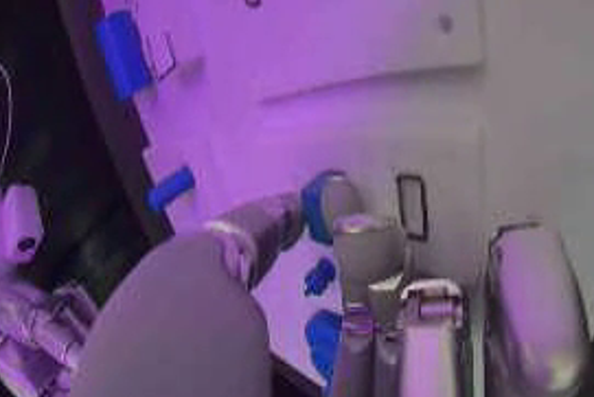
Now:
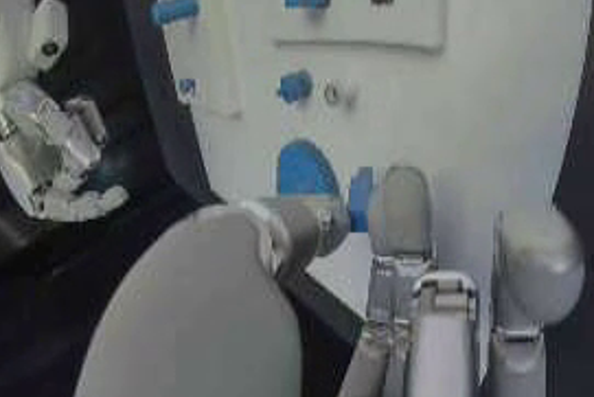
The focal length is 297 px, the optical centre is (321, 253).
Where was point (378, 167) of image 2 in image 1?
hidden
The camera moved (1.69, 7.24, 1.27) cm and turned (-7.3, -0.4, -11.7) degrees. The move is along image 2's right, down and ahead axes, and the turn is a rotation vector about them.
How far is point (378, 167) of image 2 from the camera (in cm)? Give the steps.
Same point in image 1: hidden, so can't triangulate
Estimated depth ≈ 16.1 cm
